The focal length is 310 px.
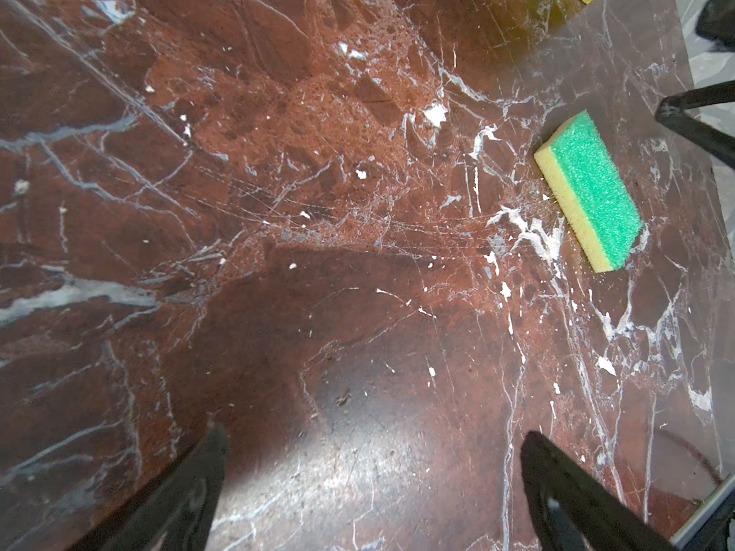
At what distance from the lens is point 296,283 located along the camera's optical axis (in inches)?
5.93

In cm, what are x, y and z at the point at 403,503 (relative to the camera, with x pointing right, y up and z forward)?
(1.9, -11.0, 16.0)

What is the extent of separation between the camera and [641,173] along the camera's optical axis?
1.157 feet

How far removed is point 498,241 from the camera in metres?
0.22

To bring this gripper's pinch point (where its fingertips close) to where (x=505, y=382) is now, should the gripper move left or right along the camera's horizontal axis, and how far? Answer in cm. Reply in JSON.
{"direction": "right", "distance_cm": 9.1}

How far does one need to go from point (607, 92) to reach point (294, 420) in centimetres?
44.0

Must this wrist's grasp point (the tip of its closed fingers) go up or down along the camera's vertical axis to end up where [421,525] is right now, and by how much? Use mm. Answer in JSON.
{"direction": "down", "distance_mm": 74}

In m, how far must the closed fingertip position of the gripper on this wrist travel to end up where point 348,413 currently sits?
0.06

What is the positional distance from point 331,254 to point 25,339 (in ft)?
0.38

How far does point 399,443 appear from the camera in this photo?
164 mm

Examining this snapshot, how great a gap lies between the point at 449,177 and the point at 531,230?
3.38 inches

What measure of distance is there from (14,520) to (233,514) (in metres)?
0.07

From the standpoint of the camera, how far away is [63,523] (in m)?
0.10

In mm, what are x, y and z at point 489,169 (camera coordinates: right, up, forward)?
(90, 74, 228)

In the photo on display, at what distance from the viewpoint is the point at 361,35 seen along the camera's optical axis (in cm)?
18.9

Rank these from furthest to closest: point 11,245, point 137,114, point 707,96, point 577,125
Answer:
point 577,125 → point 707,96 → point 137,114 → point 11,245

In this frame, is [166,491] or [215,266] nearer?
[166,491]

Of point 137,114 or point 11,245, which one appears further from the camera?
point 137,114

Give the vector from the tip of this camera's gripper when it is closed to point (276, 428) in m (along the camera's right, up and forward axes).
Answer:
(-0.041, -0.013, 0.042)

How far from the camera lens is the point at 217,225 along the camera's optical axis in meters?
0.14

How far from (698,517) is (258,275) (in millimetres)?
458

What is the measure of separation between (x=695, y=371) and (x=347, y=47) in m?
0.47

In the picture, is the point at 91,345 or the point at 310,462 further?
the point at 310,462

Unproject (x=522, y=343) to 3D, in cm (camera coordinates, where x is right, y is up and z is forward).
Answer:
(11.0, -4.5, 21.9)

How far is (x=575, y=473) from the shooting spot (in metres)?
0.07

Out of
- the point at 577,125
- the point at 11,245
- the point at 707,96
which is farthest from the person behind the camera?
the point at 577,125

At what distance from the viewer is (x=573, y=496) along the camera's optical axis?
70 millimetres
